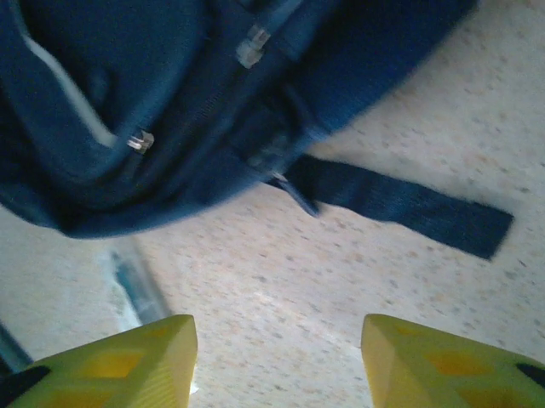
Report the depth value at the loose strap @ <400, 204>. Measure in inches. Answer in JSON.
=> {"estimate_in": 6.8}
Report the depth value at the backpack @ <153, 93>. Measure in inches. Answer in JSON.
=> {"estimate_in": 6.7}
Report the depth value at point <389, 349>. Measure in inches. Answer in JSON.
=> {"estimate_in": 2.8}
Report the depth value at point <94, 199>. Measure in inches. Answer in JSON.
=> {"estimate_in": 8.3}
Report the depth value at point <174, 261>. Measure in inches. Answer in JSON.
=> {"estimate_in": 10.4}
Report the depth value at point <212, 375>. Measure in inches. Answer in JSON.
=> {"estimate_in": 10.0}
